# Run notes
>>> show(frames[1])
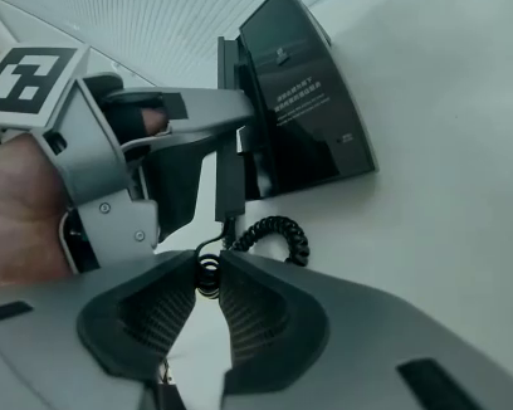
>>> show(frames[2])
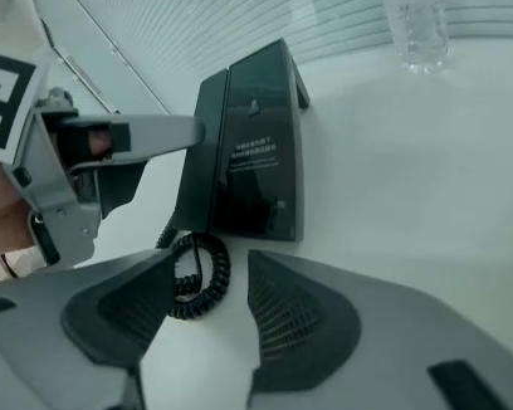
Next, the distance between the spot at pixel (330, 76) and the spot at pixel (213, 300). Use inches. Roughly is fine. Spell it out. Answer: thirteen inches
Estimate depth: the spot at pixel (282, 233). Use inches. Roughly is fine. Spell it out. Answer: five inches
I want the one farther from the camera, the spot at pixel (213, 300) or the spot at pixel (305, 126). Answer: the spot at pixel (305, 126)
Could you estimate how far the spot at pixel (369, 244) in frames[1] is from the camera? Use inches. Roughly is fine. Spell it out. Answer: five inches
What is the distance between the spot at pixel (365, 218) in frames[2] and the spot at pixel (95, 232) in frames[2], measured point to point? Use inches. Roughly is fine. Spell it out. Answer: eight inches
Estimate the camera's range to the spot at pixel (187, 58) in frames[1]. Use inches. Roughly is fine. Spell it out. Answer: twenty-one inches
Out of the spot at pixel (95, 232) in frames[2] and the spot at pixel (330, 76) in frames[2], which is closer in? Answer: the spot at pixel (95, 232) in frames[2]
